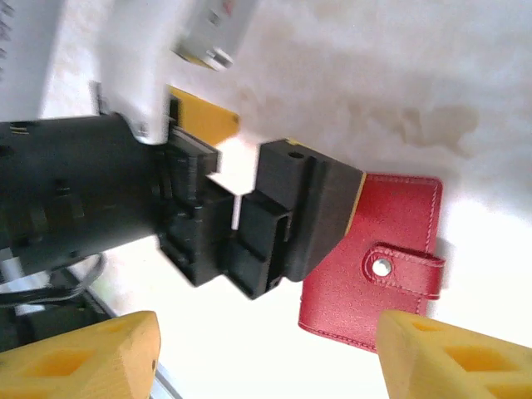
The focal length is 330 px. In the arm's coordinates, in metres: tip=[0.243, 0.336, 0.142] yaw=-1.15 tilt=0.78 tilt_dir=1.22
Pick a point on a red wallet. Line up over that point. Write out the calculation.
Red wallet: pixel (383, 266)
Where the gripper would land: (380, 275)
Gap right in the image ≈ 0.002 m
Gap up in the image ≈ 0.005 m
Image right, in the arm's axes = (cos(yaw), sin(yaw)) = (cos(-1.15), sin(-1.15)) = (0.408, -0.913)
Image up, in the arm's axes = (-sin(yaw), cos(yaw)) = (0.913, 0.408)
Move = gap right × image right + gap up × image up = 0.002 × (0.408, -0.913) + 0.005 × (0.913, 0.408) = (0.005, 0.000) m
Goal = tip + move = (0.243, 0.336) + (0.005, 0.000) = (0.248, 0.336) m
Length of the move = √(0.005² + 0.000²) = 0.005 m
Already lined up (within 0.02 m)? 0.005 < 0.02, so yes
